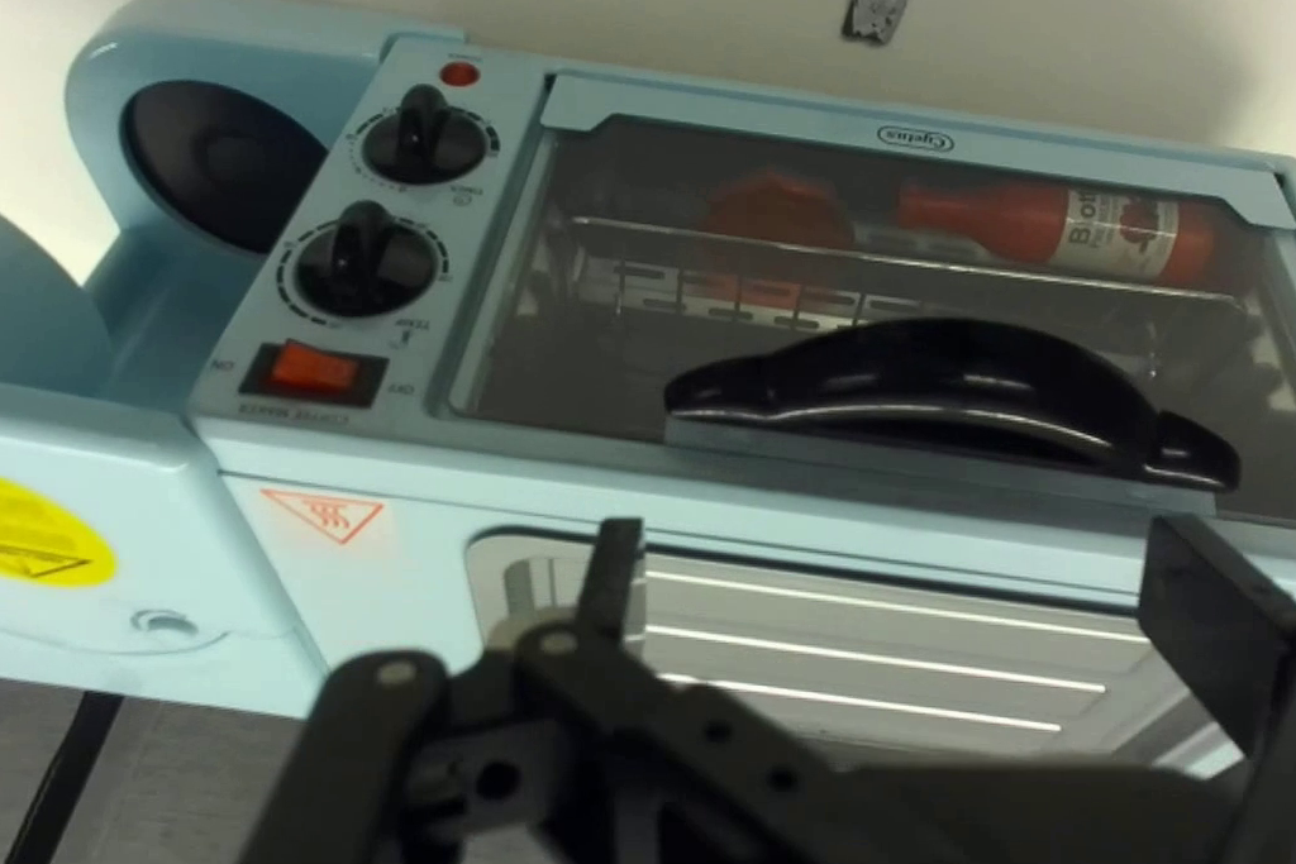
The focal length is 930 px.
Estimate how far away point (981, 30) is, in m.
0.327
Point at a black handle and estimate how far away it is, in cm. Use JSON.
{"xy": [973, 387], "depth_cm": 20.9}
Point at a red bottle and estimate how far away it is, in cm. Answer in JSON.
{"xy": [1086, 229], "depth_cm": 29.6}
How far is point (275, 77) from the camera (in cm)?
33.5
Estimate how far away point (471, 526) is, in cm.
23.6
